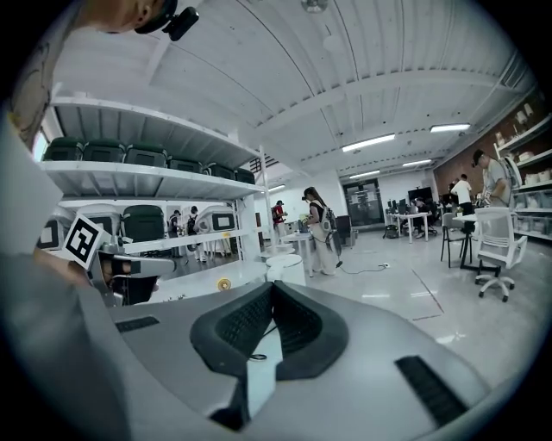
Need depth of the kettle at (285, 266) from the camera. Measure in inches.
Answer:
About 16.2 in from the camera.
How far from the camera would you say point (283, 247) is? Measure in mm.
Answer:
Roughly 1766 mm from the viewpoint.
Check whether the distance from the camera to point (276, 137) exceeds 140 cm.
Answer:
Yes
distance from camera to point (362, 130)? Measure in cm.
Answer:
242.6 cm.
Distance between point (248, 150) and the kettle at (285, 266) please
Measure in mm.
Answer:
Roughly 1290 mm.
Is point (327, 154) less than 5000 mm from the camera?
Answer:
Yes
